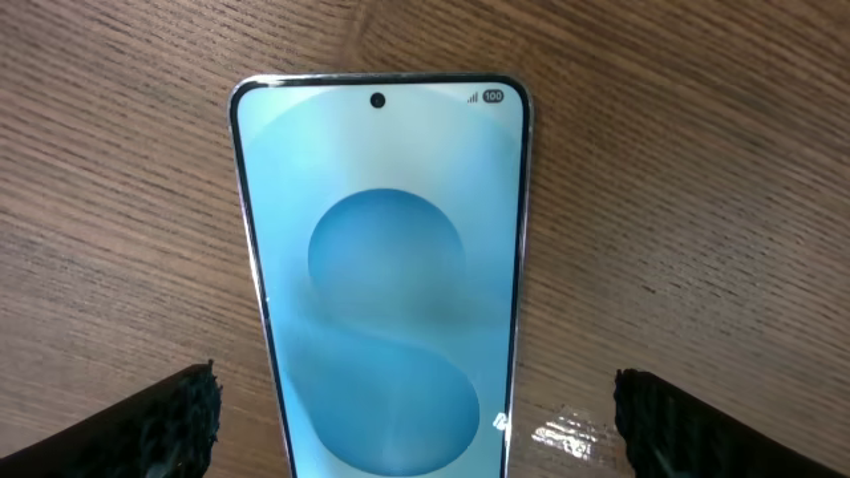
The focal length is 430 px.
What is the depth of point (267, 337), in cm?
12.7
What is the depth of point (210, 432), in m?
0.09
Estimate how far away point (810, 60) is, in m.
0.10
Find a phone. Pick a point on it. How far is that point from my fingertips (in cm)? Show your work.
Where the fingertips would meet: at (421, 392), depth ≈ 9.5 cm
Phone: at (381, 157), depth ≈ 10.4 cm
Forward = object depth − fingertip depth = 10.4 − 9.5 = 0.9 cm
Right of the fingertips ≈ -1.0 cm
Down from the fingertips ≈ -5.4 cm
Distance = √(forward² + right² + down²) = √(0.9² + (-1.0)² + (-5.4)²) = 5.6 cm
